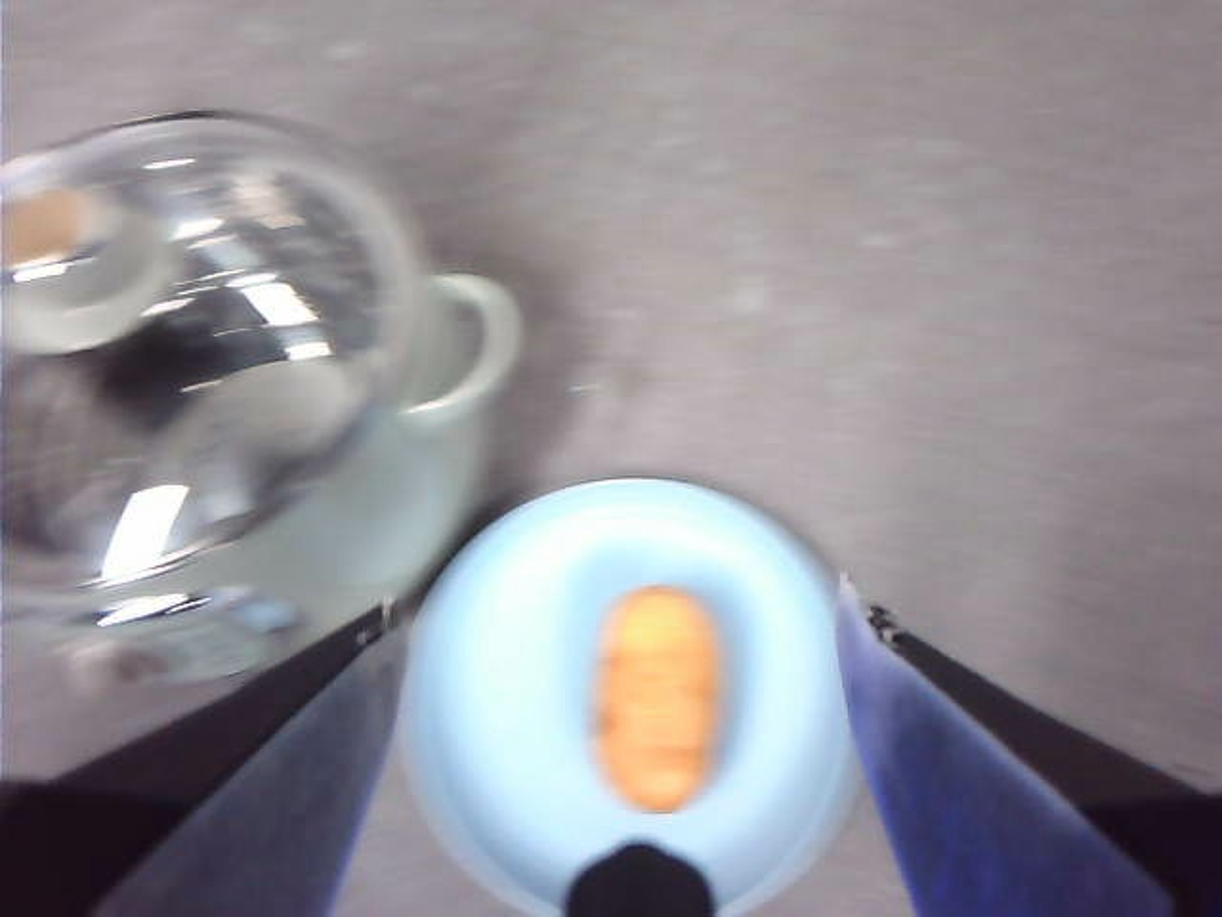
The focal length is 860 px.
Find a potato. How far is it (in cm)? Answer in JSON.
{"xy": [659, 694], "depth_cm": 34.7}
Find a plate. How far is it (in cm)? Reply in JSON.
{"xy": [499, 709], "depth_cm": 40.2}
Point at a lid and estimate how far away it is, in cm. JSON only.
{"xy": [174, 365], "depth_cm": 46.8}
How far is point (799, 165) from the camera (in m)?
0.550
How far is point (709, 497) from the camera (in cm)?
42.2
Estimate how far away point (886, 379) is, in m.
0.473
